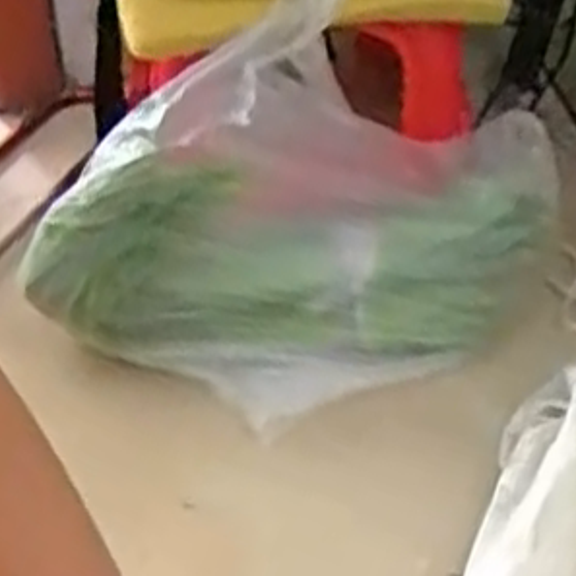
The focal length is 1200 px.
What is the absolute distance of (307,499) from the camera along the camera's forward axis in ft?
3.01

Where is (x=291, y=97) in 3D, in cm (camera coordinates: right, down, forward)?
(0.2, -14.2, 92.1)

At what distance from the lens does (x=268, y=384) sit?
93.9 centimetres

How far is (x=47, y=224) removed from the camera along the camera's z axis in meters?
0.93

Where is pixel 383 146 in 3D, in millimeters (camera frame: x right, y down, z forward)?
(73, -109, 947)

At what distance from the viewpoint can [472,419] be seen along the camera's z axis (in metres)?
0.91

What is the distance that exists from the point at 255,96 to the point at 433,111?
234 millimetres

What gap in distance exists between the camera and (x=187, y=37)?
0.97 metres

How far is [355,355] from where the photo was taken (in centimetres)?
95.5

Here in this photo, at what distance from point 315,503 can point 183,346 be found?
162 mm

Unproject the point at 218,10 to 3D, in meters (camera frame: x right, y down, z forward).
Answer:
(-0.054, -0.210, 0.930)

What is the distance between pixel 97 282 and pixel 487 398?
0.31 metres

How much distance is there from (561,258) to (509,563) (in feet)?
1.27

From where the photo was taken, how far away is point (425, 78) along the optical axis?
3.442 ft

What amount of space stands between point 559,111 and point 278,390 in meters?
0.44

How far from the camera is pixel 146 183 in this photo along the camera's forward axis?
91.3 centimetres

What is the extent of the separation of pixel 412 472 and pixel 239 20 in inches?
14.43

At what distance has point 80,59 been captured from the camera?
1.22m
